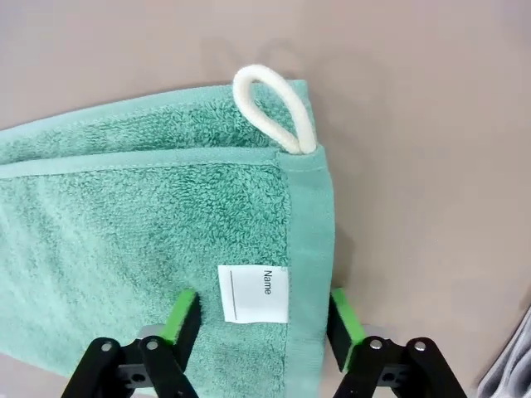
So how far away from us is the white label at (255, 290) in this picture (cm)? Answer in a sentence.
Along the camera's viewing axis, the white label at (255, 290) is 13.1 centimetres out.
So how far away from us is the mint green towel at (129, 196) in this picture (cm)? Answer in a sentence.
Along the camera's viewing axis, the mint green towel at (129, 196) is 11.9 centimetres out.
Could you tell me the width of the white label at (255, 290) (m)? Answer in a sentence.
The width across the white label at (255, 290) works out to 0.030 metres.
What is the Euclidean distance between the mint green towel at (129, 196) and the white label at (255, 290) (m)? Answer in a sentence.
The 3D distance between the mint green towel at (129, 196) and the white label at (255, 290) comes to 0.069 metres.
